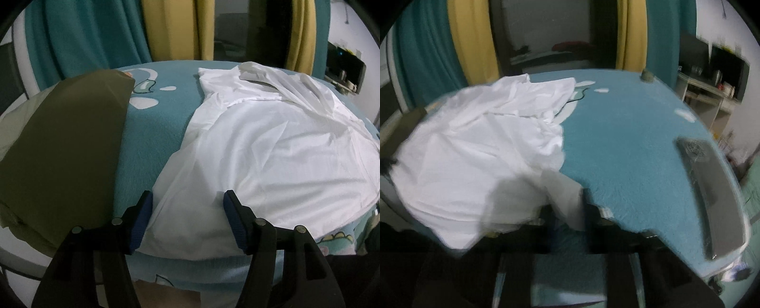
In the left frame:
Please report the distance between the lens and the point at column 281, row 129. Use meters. 0.178 m
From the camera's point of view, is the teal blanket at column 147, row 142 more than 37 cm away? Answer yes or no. no
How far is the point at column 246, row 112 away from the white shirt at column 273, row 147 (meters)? 0.073 m
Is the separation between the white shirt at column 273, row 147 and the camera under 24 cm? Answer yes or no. yes
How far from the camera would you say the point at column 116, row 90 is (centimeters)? 20.5 cm
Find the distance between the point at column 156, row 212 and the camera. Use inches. 4.2 in
